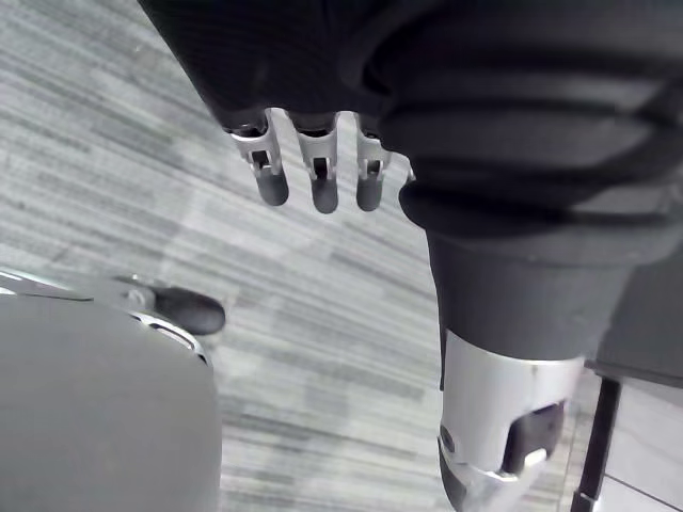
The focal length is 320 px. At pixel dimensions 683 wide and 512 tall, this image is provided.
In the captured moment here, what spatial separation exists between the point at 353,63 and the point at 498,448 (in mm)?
99

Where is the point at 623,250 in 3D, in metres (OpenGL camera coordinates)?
(0.046, 0.002, -0.056)

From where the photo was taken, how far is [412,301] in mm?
793

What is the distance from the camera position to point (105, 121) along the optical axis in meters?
0.54

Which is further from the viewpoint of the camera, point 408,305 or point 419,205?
point 408,305

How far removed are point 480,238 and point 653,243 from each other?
2.7cm

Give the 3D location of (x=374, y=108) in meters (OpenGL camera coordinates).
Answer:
(0.005, 0.037, -0.077)

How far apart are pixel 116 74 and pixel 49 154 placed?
6.77 inches

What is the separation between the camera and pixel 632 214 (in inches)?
2.08

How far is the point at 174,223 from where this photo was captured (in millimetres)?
581

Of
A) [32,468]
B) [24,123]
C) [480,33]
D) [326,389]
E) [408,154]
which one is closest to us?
[480,33]

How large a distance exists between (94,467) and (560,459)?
1154 mm

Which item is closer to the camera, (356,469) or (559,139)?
(559,139)

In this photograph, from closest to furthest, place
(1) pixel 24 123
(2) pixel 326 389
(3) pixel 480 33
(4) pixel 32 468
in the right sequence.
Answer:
(3) pixel 480 33 < (4) pixel 32 468 < (1) pixel 24 123 < (2) pixel 326 389

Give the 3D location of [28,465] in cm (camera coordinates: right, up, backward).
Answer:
(-14.1, -8.8, -13.7)

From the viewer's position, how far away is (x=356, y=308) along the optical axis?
0.73m

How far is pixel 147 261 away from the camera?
56.7 centimetres

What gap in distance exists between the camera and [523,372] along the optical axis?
0.07 m

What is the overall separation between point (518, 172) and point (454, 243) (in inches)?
0.75

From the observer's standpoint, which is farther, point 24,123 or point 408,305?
point 408,305

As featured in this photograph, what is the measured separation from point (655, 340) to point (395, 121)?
727mm

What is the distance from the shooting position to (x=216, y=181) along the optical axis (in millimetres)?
605

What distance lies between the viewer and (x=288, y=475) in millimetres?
678
